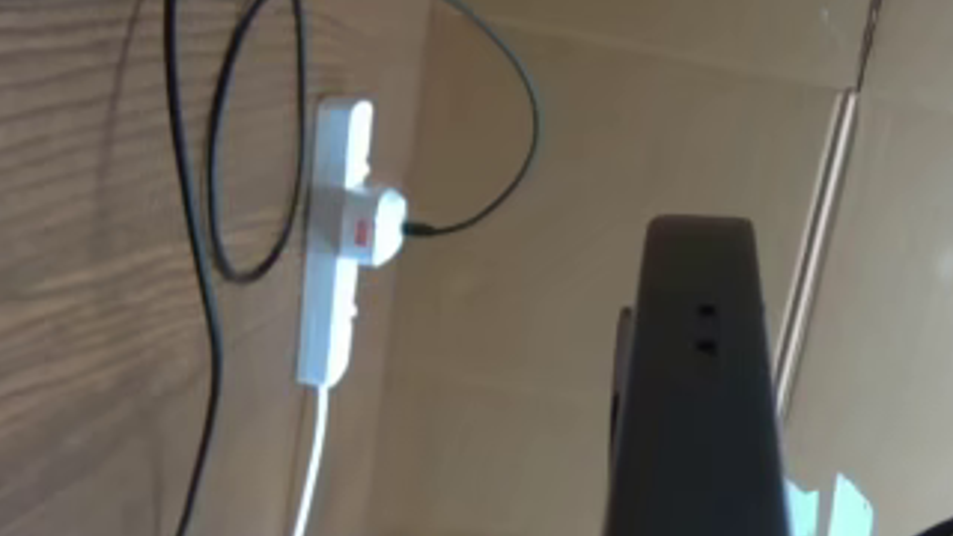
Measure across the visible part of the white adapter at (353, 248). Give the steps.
Physical size ~ 20.4 cm
Edges: (346, 366), (364, 99)
Size in pixels = sqrt((364 - 346)**2 + (366 - 99)**2) = 268 px
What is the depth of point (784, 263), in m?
1.05
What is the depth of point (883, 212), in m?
1.04
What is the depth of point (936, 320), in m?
1.07
